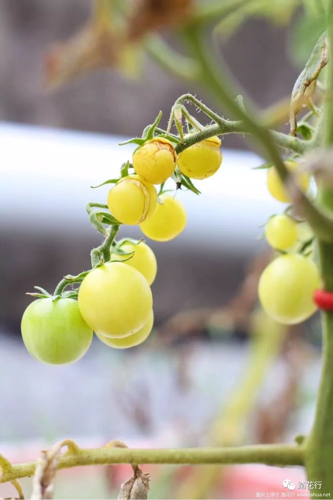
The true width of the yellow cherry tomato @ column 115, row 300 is 1.0 inches.
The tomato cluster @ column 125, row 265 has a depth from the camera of 10.4 inches.
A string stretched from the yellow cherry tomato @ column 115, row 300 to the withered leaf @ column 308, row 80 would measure 3.9 inches.
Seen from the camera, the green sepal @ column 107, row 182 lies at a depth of 10.2 inches.
